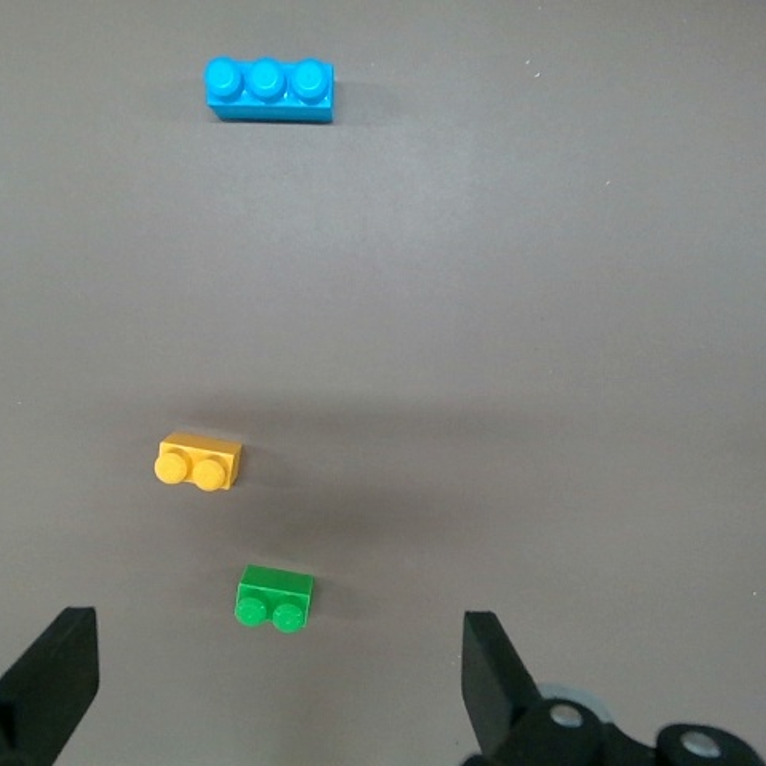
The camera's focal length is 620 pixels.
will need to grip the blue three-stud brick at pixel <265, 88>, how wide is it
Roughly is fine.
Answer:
~46 mm.
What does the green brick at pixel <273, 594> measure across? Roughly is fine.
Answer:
~60 mm.
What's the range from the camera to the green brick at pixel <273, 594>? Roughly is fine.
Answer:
~529 mm.
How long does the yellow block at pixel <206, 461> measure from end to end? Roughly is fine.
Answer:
~64 mm.
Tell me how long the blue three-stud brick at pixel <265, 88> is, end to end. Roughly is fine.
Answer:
~92 mm.
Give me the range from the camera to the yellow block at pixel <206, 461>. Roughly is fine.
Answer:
~500 mm.
